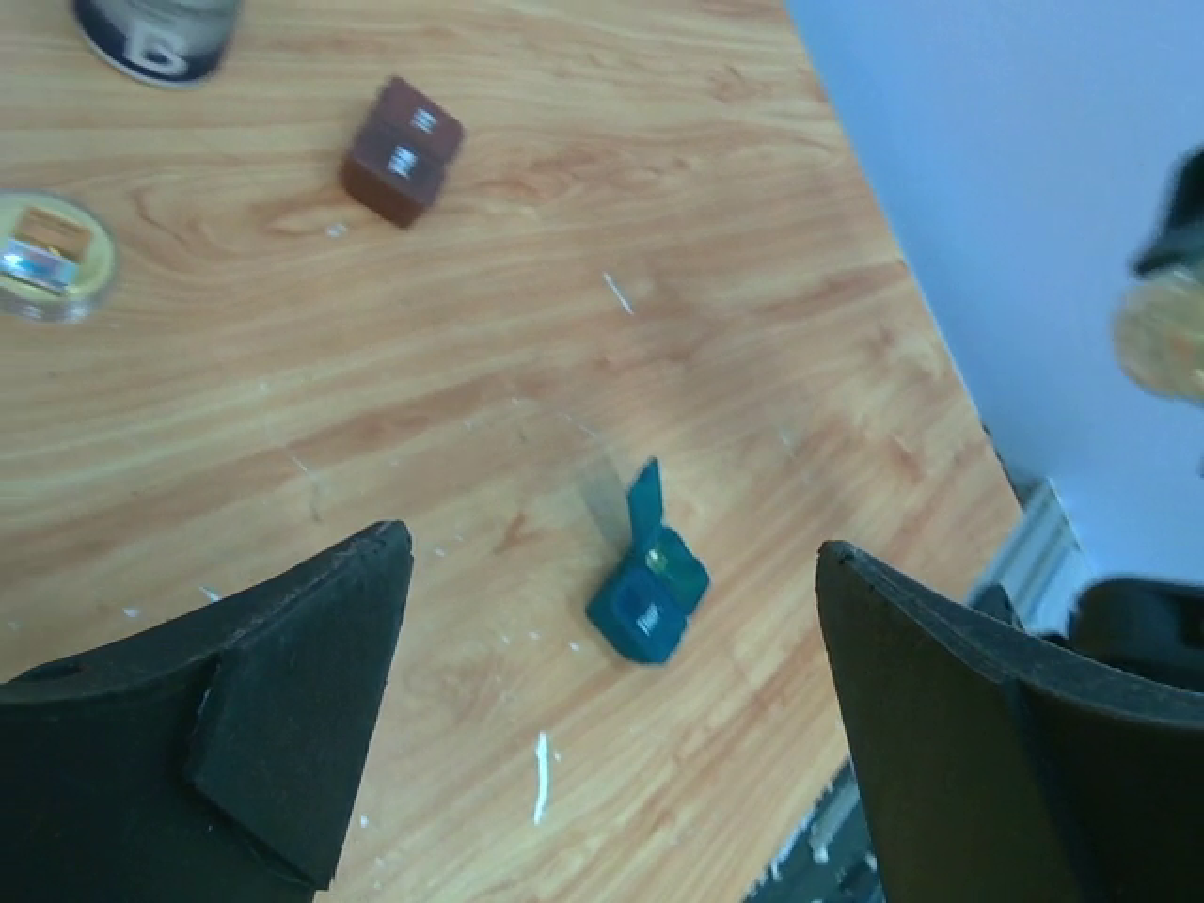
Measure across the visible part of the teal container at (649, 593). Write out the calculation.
Physical span ≈ 4.4 cm
Edges: (625, 554), (709, 583)
Span in pixels = √((709 − 625)² + (583 − 554)²) = 89 px
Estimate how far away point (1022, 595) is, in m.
0.627
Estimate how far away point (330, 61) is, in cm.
33.1
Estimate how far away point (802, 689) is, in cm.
41.1
